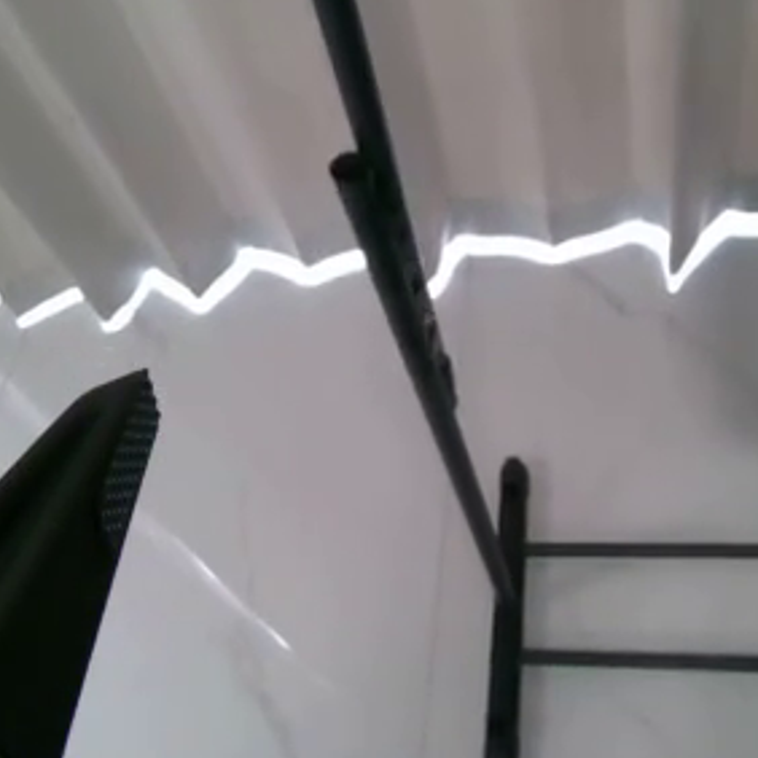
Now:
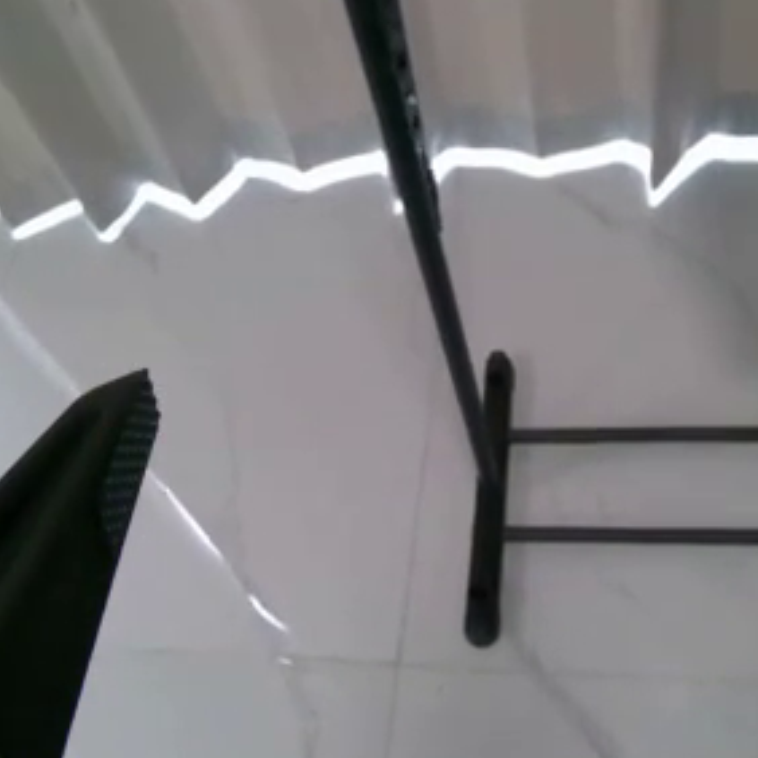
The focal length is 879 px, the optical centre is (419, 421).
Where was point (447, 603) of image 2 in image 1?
[466, 729]
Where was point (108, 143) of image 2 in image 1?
[108, 235]
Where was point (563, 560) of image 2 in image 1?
[583, 686]
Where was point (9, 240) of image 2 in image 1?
[14, 328]
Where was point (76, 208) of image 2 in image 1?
[78, 296]
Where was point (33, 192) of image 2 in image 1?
[34, 280]
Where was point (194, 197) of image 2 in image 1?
[197, 290]
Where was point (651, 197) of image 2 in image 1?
[670, 282]
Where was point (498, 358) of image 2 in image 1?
[513, 466]
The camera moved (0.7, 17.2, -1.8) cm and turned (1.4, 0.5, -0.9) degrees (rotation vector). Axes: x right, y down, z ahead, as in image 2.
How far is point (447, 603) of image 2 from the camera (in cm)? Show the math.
Same point in image 1: (466, 729)
Lens distortion: small
With the camera's turn undone = (466, 729) rotated by (-1.4, -0.5, 0.9) degrees = (454, 754)
Shift in y = 754 - 603 = 151 px
Pixels from centre = 754 - 421 = 333 px
Depth = (focal length × move down - pixels from centre × move ahead) / shift = (879 × 17.2 - 333 × (-1.8)) / 151 = (15118.8 - (-599.4)) / 151 = 15718.2 / 151 = 104.1 cm
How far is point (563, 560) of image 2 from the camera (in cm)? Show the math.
Same point in image 1: (583, 686)
Lens distortion: small
With the camera's turn undone = (583, 686) rotated by (-1.4, -0.5, 0.9) degrees = (572, 712)
Shift in y = 712 - 560 = 152 px
Pixels from centre = 712 - 421 = 291 px
Depth = (focal length × move down - pixels from centre × move ahead) / shift = (879 × 17.2 - 291 × (-1.8)) / 152 = (15118.8 - (-523.8)) / 152 = 15642.6 / 152 = 102.9 cm
